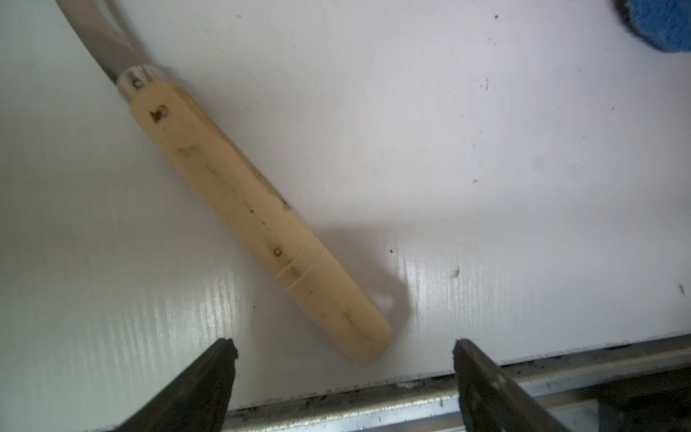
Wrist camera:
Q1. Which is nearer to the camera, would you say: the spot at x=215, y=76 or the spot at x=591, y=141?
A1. the spot at x=215, y=76

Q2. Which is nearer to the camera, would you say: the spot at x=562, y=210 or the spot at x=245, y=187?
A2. the spot at x=245, y=187

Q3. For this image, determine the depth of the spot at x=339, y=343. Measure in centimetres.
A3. roughly 10.1 centimeters

